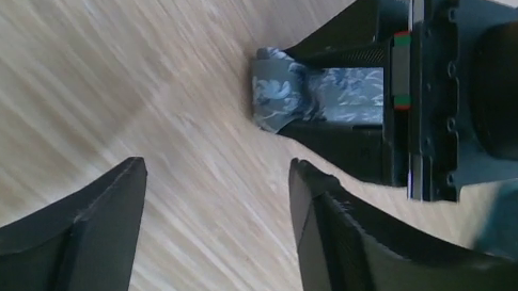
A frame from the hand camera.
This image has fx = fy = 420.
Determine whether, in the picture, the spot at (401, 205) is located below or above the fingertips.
In the picture, the spot at (401, 205) is below the fingertips.

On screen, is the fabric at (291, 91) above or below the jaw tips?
In the image, the fabric at (291, 91) is above the jaw tips.

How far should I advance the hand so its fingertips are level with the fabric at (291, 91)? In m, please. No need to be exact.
About 0.07 m, forward only.

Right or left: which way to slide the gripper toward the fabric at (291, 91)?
My answer: right.

